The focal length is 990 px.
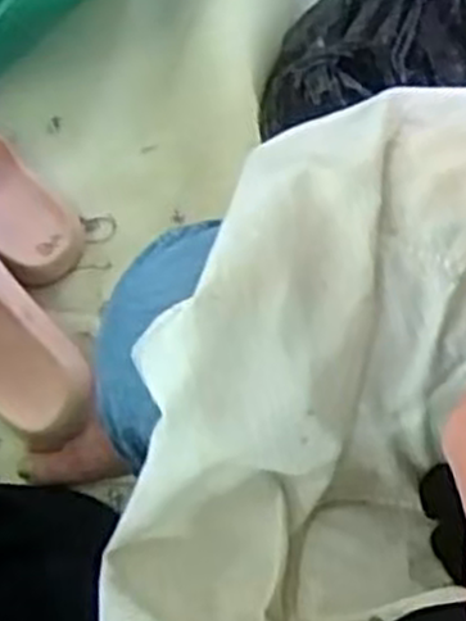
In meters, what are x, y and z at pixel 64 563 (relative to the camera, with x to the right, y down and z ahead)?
(-0.124, 0.187, 0.745)

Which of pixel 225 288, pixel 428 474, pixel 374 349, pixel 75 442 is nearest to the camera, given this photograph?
pixel 225 288

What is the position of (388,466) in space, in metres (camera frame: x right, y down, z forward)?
(0.068, 0.068, 0.436)

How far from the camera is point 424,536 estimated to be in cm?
43.8

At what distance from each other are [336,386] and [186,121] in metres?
0.612

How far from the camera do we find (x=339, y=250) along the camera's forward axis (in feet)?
1.308

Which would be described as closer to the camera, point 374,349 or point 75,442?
point 374,349

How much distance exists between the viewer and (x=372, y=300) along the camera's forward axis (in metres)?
0.403

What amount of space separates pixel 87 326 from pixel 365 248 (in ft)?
1.729

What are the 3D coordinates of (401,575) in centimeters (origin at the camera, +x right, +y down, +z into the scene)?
(7.1, 11.1, 42.0)

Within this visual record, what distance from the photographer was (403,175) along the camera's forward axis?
0.423 meters

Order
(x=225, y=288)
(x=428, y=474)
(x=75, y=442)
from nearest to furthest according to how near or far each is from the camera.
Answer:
(x=225, y=288)
(x=428, y=474)
(x=75, y=442)

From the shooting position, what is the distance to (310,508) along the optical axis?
0.432 m

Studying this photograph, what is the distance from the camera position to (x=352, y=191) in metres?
0.409

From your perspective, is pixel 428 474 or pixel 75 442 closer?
pixel 428 474

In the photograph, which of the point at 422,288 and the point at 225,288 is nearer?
the point at 225,288

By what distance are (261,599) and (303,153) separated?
0.629 feet

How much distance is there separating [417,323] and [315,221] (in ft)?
0.196

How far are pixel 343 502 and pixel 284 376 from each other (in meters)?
0.089

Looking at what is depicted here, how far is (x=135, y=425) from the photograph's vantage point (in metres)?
0.443

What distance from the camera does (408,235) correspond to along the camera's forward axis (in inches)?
16.11

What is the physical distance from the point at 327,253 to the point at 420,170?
0.064 meters

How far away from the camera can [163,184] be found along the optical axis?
37.42 inches
